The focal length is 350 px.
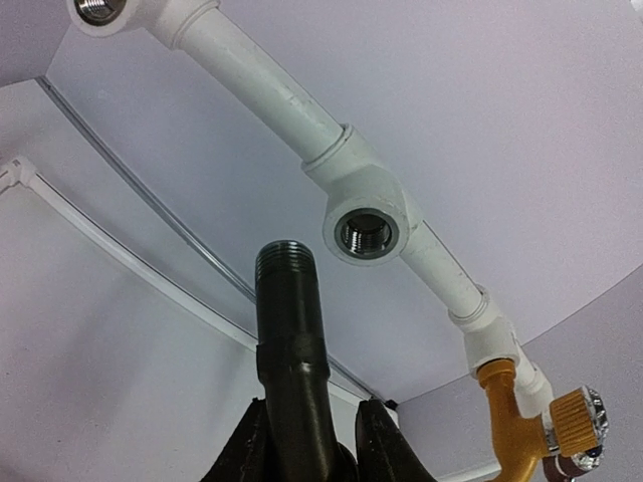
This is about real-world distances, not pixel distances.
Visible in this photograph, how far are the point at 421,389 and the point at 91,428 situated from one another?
29.29 inches

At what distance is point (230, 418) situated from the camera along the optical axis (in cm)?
45.8

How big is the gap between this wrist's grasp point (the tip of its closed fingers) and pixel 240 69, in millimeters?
135

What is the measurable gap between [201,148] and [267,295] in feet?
1.723

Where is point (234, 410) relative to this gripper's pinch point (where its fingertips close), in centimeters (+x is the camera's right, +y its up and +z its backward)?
(-12.3, -20.5, -38.0)

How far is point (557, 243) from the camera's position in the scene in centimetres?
54.6

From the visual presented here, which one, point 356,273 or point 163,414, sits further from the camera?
point 356,273

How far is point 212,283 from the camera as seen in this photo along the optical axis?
59.9 cm

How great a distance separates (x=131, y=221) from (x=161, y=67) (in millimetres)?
265

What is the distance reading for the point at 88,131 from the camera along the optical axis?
1.805 ft

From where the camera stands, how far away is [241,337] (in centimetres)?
57.5

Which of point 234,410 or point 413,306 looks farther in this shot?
point 413,306

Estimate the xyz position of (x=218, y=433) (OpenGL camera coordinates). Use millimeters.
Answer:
(-136, -272, -427)

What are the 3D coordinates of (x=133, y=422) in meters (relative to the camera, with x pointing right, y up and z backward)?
(-0.221, -0.221, -0.344)

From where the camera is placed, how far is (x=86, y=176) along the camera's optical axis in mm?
492

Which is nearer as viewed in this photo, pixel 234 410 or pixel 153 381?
pixel 153 381

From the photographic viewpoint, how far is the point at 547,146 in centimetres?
46.6

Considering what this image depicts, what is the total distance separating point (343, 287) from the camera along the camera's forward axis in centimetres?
66.5

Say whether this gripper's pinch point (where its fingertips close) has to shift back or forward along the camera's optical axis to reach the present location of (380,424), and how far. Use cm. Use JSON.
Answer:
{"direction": "back", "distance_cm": 1.7}

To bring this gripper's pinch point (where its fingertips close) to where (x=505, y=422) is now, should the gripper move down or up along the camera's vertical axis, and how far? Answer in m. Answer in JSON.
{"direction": "down", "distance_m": 0.067}

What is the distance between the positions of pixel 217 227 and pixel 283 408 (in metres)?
0.588

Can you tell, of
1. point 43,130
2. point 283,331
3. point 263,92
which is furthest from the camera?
point 43,130

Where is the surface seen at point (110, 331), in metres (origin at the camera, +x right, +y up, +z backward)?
(-0.269, -0.119, -0.392)

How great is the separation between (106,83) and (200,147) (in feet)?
0.758

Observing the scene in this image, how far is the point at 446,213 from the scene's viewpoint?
1.817 feet

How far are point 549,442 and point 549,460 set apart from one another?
144mm

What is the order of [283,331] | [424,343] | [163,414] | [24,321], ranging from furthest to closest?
[424,343]
[163,414]
[24,321]
[283,331]
